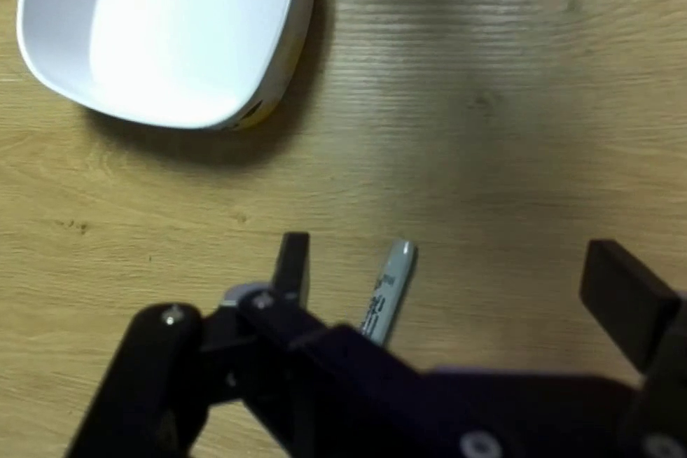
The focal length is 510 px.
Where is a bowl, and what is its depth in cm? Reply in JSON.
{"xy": [160, 33], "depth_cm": 36.9}
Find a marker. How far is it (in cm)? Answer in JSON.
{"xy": [393, 280], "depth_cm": 33.3}
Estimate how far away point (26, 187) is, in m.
0.395
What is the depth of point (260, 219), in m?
0.360
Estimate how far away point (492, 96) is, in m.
0.330
